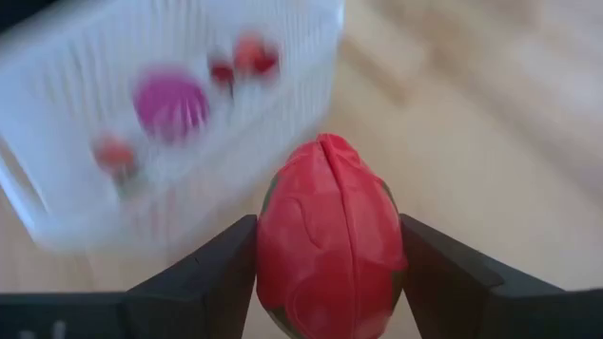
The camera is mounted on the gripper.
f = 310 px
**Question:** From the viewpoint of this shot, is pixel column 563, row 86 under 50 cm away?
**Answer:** Yes

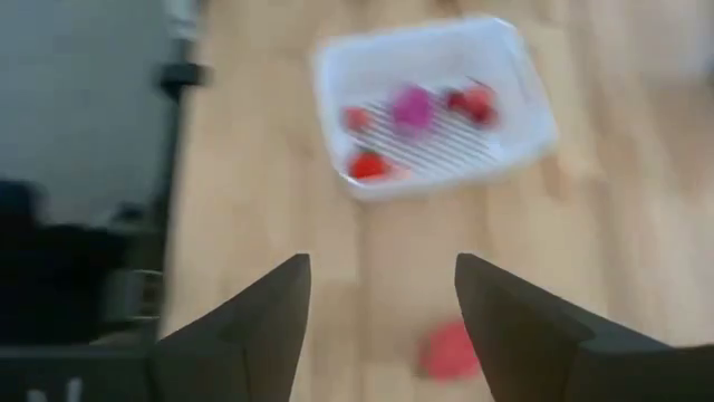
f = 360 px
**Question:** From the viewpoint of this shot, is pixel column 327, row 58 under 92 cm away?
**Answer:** Yes

